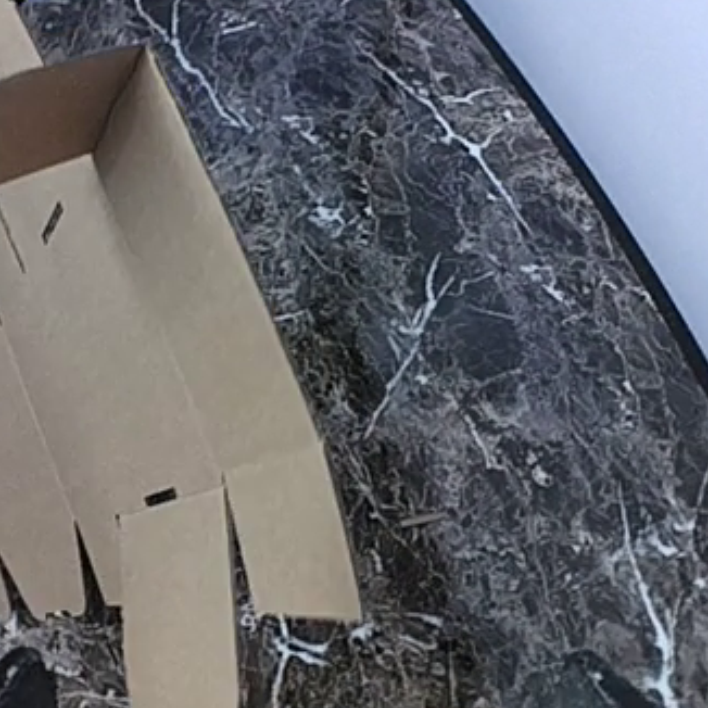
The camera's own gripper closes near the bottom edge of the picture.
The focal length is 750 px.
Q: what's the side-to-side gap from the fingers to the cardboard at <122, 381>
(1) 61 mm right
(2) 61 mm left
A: (2) 61 mm left
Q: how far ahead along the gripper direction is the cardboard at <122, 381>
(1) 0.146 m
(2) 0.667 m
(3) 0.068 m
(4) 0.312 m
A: (1) 0.146 m
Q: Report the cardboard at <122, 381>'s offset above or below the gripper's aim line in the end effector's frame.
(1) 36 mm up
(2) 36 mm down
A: (2) 36 mm down
